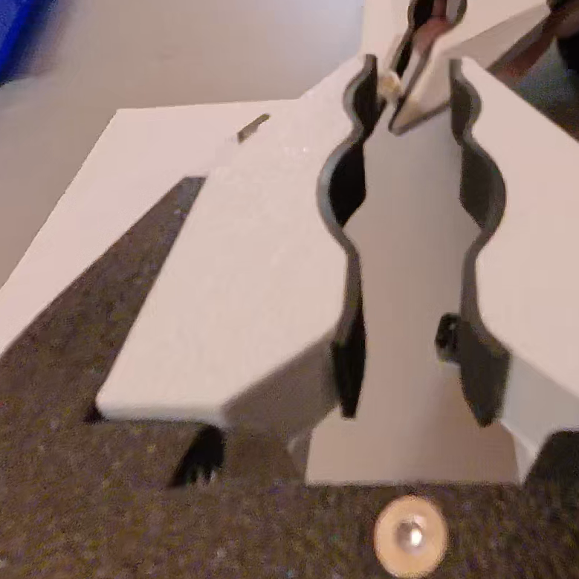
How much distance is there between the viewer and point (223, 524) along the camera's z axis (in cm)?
6.0

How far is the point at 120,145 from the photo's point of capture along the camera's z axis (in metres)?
0.336

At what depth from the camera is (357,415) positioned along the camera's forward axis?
22.2 centimetres

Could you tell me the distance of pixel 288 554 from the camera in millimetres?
57

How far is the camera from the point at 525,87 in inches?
11.15

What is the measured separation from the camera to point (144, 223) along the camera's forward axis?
0.094 m

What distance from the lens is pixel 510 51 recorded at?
159mm

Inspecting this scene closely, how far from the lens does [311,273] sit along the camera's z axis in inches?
3.26
